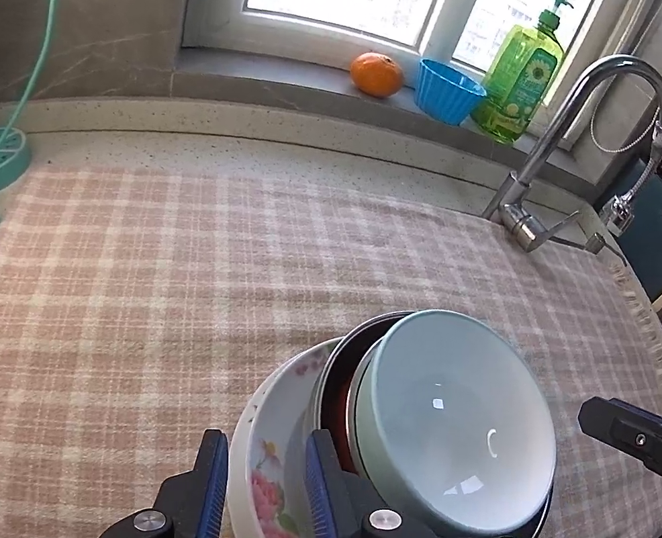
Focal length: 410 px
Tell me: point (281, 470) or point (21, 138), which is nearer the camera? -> Point (281, 470).
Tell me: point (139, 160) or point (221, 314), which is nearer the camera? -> Point (221, 314).
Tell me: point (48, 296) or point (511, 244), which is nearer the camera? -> Point (48, 296).
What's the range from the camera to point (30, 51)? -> 37 cm.
